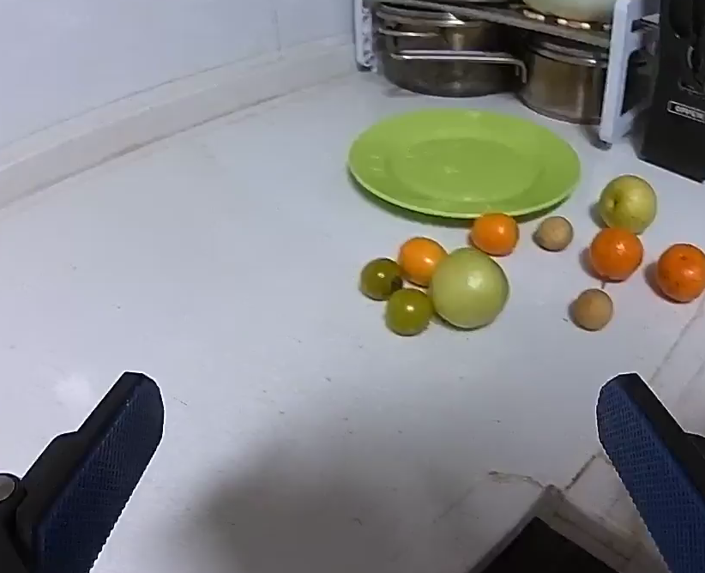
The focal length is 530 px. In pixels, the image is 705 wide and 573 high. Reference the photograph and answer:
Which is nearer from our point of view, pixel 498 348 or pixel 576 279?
pixel 498 348

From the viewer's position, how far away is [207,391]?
30.9 cm

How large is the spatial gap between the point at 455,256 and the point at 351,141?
287mm

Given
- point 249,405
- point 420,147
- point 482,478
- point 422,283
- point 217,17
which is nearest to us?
point 482,478

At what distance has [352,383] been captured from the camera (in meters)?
0.309

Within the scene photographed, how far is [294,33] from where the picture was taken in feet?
2.200

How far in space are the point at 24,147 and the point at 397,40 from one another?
19.25 inches

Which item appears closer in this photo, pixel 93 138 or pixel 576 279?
pixel 576 279

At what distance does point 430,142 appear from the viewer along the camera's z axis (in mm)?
537

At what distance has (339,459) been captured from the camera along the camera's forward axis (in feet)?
0.885

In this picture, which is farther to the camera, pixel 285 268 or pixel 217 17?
pixel 217 17

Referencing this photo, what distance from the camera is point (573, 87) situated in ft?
1.804

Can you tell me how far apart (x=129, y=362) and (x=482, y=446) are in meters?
0.228

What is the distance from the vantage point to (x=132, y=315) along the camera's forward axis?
36.4 cm

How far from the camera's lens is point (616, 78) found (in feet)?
1.495

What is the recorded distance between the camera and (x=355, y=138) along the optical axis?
22.38 inches

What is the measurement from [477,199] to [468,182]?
0.102 feet

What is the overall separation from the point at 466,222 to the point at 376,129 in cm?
17.3

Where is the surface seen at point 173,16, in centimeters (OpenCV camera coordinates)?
(-22.1, -31.8, 55.0)

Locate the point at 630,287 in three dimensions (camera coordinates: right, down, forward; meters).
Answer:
(0.205, 0.005, 0.352)

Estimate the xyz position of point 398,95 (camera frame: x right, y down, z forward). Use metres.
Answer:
(0.060, -0.254, 0.670)

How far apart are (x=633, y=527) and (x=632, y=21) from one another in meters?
0.457

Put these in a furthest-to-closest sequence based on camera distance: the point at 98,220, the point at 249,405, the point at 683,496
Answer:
1. the point at 98,220
2. the point at 249,405
3. the point at 683,496
